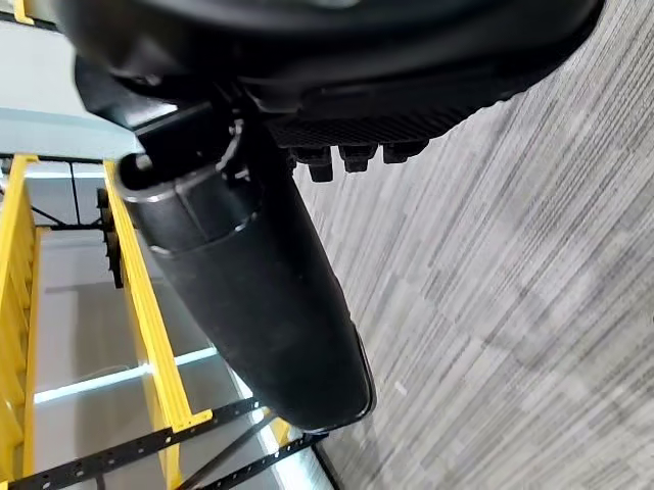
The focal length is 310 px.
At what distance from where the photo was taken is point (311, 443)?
112.9cm

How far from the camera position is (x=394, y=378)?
845 mm

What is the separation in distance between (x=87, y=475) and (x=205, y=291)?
0.893m

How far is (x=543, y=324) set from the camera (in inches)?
22.41

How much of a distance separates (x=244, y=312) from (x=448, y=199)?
0.690 meters

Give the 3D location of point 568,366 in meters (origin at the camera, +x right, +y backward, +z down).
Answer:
(0.424, -0.542, 0.202)

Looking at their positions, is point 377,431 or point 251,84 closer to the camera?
point 251,84

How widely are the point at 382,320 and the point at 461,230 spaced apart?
332 mm

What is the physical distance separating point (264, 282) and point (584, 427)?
0.709 metres

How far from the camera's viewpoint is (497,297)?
62.7cm

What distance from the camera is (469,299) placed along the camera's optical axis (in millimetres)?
671

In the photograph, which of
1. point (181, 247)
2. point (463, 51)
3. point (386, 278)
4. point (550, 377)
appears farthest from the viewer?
point (386, 278)

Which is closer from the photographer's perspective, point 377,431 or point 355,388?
point 355,388

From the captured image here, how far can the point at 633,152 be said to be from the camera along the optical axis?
46.1 cm

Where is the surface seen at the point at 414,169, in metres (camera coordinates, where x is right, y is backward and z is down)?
(0.213, -0.754, -0.201)

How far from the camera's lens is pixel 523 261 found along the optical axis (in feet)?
1.920

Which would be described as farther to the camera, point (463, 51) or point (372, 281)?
point (372, 281)

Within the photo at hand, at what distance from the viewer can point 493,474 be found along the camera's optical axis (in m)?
0.660

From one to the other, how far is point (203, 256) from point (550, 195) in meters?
0.643

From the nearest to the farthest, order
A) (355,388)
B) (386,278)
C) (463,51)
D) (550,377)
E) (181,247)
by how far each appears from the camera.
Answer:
(463,51) → (181,247) → (355,388) → (550,377) → (386,278)

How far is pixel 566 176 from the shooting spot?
527 mm

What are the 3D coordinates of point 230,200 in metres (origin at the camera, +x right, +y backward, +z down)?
(-0.021, -0.068, -0.011)

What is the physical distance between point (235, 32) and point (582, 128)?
653 millimetres
